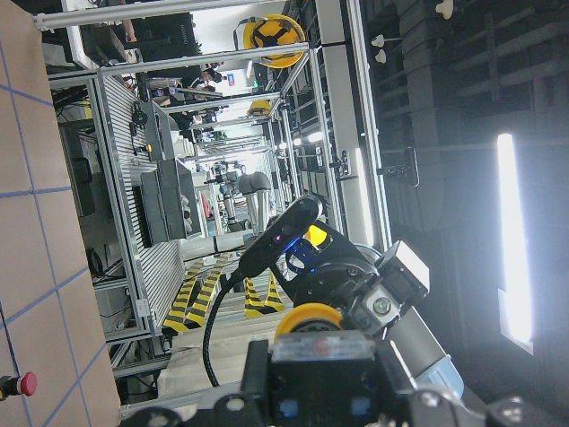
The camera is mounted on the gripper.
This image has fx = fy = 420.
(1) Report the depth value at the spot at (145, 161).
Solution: About 2.20 m.
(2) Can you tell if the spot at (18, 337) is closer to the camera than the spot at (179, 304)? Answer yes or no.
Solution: Yes.
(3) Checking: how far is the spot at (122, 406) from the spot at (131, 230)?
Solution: About 0.70 m.
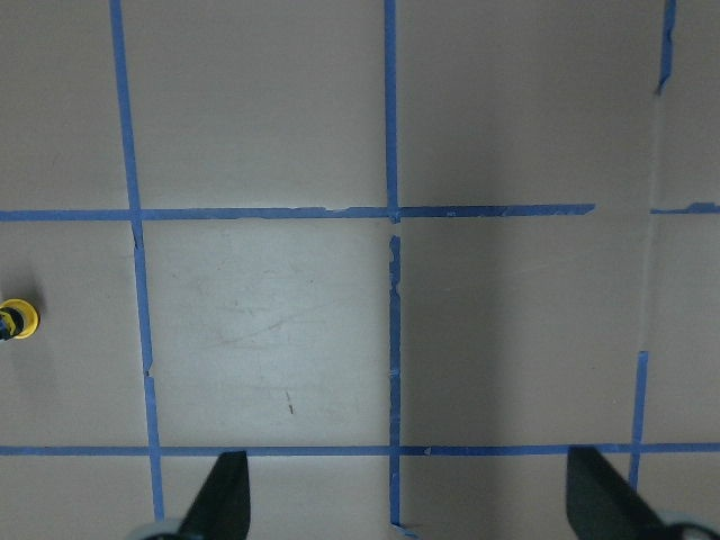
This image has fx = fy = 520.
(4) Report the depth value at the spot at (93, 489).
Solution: About 0.53 m.
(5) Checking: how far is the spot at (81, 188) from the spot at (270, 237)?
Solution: About 0.18 m.
